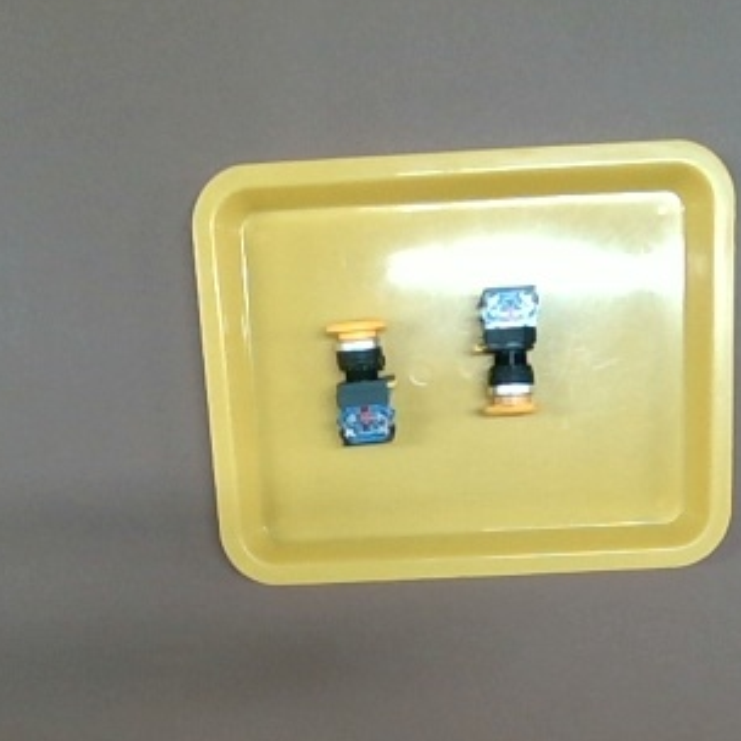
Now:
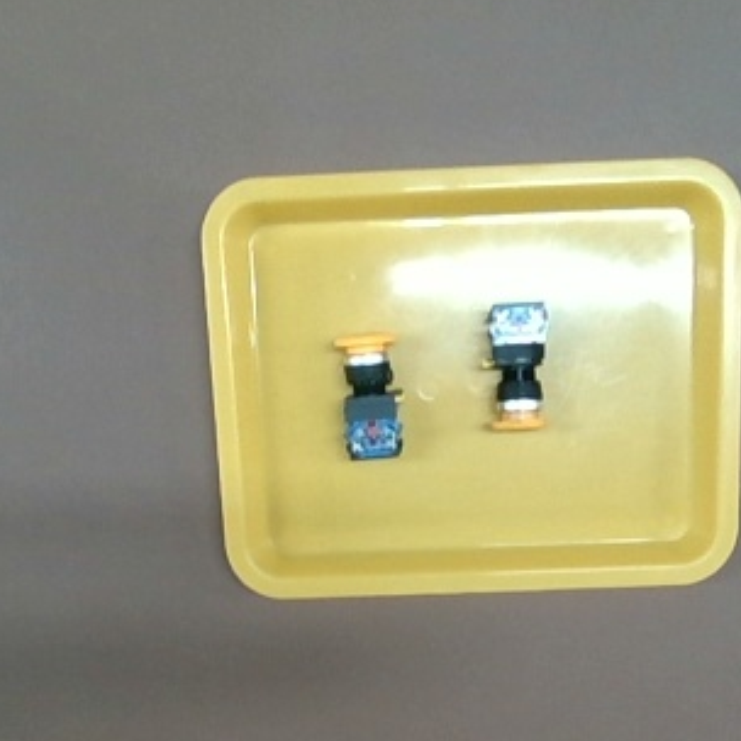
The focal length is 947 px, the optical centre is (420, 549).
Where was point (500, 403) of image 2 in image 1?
[493, 387]
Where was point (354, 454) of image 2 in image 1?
[347, 440]
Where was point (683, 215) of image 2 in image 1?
[673, 198]
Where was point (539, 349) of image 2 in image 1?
[531, 333]
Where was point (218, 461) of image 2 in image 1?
[212, 449]
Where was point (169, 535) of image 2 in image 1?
[164, 523]
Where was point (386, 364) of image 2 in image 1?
[378, 350]
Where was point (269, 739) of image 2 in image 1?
[266, 726]
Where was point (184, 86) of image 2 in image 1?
[173, 73]
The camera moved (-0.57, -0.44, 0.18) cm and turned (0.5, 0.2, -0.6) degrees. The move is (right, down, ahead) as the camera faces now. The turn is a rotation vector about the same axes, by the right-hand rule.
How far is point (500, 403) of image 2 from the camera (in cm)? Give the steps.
Match in image 1: (493, 387)
Lens distortion: small
Corrected for the turn = (493, 387) rotated by (-0.5, -0.2, 0.6) degrees = (491, 396)
Disparity in x = 491 − 500 = -9 px, too small to triangulate
Depth by eye ≈ 59.8 cm
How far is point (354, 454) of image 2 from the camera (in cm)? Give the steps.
Match in image 1: (347, 440)
Lens distortion: small
Corrected for the turn = (347, 440) rotated by (-0.5, -0.2, 0.6) degrees = (345, 448)
Disparity in x = 345 − 354 = -9 px, too small to triangulate
Depth by eye ≈ 60.6 cm
